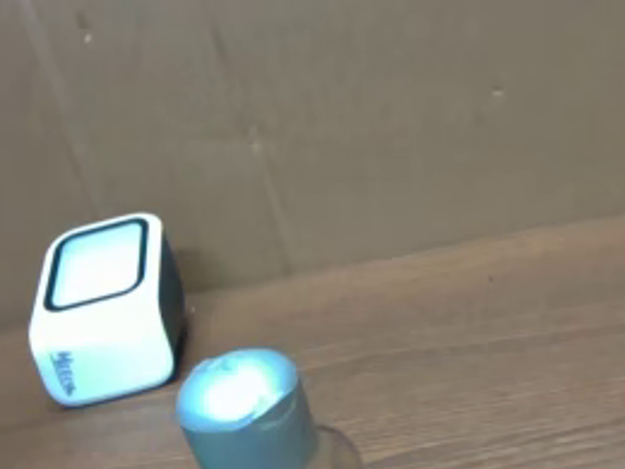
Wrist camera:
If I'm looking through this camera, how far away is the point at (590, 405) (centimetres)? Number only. 39.6
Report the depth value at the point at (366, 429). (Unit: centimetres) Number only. 43.4
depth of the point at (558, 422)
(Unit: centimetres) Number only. 39.1
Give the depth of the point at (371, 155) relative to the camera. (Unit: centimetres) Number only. 61.5
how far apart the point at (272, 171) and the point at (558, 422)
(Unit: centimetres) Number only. 32.6
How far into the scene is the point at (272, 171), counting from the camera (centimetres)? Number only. 63.6
